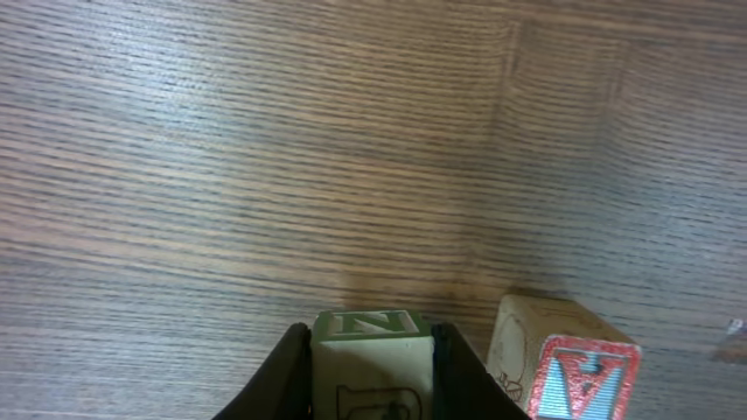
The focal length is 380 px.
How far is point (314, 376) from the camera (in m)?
0.09
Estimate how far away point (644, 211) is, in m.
0.13
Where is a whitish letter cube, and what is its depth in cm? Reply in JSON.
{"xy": [371, 344], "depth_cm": 8.7}
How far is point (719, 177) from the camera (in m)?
0.13
